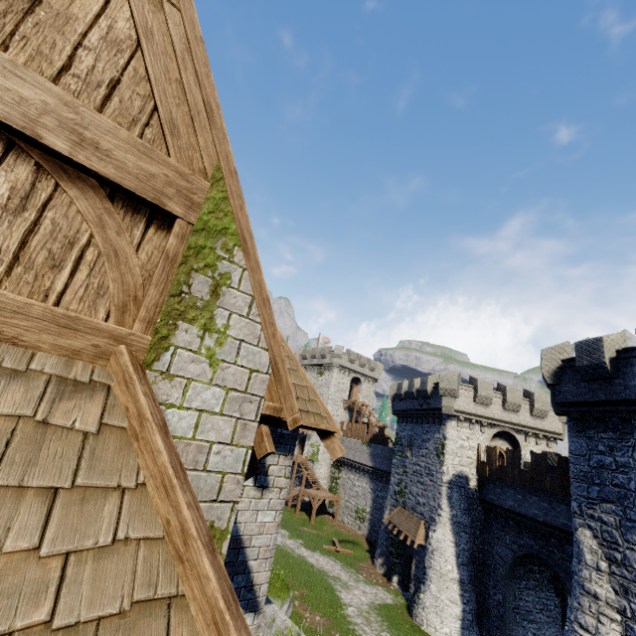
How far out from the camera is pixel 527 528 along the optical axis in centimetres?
1945

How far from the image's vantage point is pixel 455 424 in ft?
82.1

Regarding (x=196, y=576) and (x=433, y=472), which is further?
(x=433, y=472)

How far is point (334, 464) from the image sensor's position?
153ft

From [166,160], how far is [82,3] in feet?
3.68

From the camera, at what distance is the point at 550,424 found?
85.4 ft

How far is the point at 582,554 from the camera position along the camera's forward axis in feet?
43.4

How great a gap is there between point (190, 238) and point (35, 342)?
1.10m

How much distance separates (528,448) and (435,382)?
8.54m

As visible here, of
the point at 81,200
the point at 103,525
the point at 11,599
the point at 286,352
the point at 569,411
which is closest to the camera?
the point at 11,599

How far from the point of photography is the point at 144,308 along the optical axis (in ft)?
6.77

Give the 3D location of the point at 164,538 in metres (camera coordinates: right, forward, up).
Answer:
(-0.76, 1.57, -1.09)

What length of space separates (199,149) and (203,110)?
32cm

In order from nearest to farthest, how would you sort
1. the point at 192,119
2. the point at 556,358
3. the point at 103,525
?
the point at 103,525 < the point at 192,119 < the point at 556,358

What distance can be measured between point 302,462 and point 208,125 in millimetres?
48596

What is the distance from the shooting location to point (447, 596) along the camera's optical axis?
20.9 m

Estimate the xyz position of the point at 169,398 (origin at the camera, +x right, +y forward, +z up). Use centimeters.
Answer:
(-97, 208, -53)

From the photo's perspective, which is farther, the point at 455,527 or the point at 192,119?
the point at 455,527

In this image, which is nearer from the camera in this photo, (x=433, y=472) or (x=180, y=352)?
(x=180, y=352)

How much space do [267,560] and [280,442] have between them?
6.39 ft

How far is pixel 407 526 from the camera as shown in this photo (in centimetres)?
2583

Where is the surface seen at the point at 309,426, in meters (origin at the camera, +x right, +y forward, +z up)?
(-0.15, 5.79, -1.98)

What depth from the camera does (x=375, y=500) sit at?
3662cm
